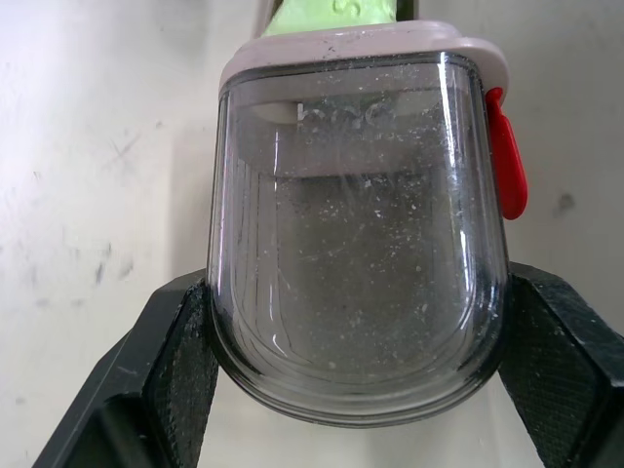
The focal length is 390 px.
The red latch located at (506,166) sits 3.5 inches from the camera.
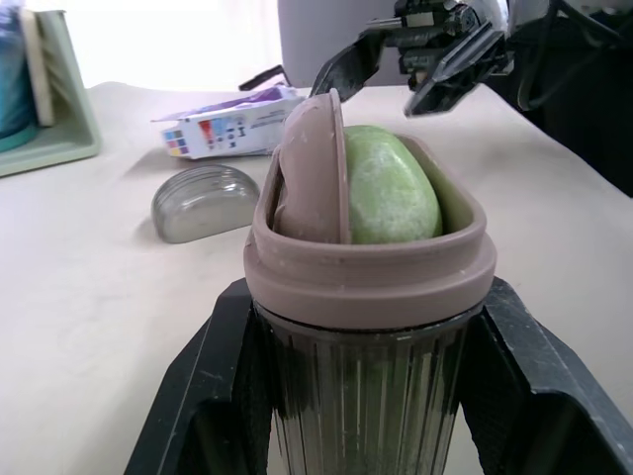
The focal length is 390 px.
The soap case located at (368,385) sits 2.4 inches from the camera.
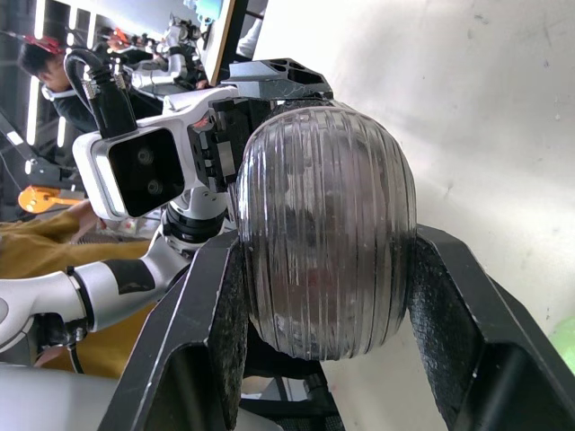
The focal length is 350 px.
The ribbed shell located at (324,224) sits 3.0 inches from the camera.
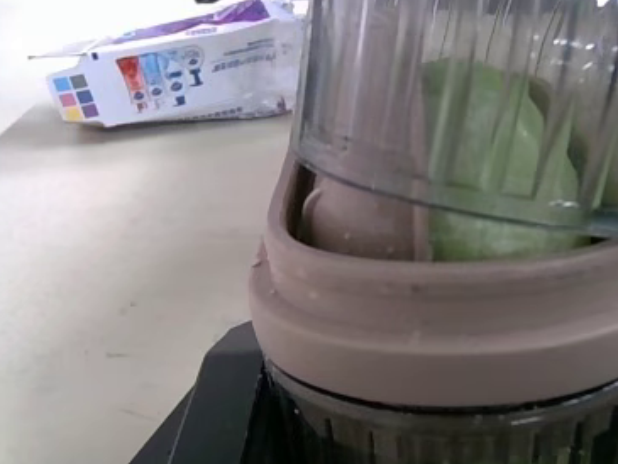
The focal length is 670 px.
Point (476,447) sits 2.2 inches from the camera.
